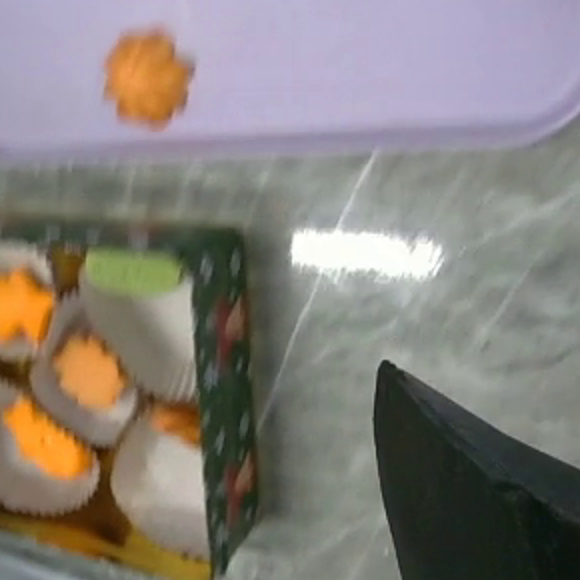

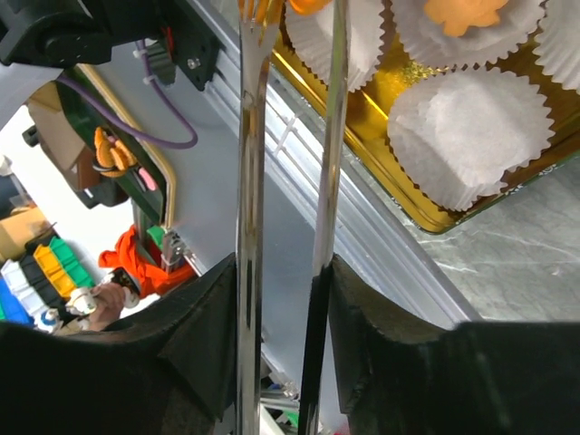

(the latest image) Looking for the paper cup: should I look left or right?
right
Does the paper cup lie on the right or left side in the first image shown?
left
